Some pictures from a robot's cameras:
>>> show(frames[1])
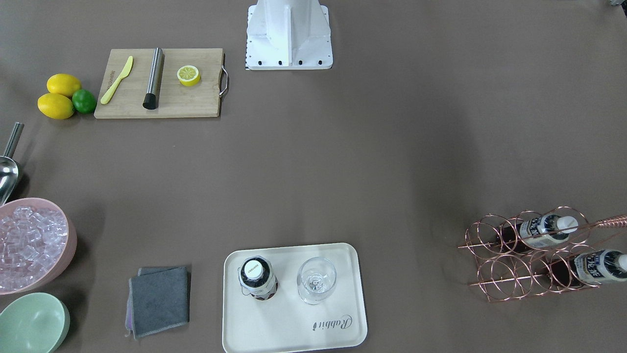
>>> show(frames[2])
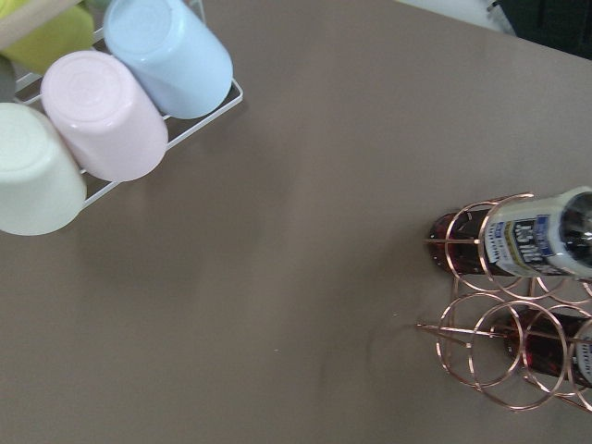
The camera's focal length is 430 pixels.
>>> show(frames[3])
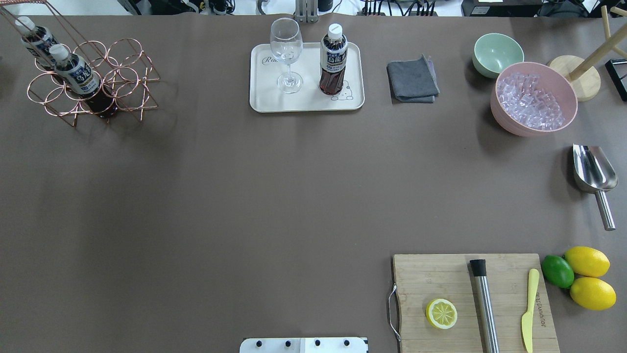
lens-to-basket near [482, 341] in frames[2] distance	45.1 centimeters
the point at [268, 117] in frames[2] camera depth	45.4 centimeters
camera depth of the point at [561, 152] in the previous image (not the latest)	50.6 centimeters
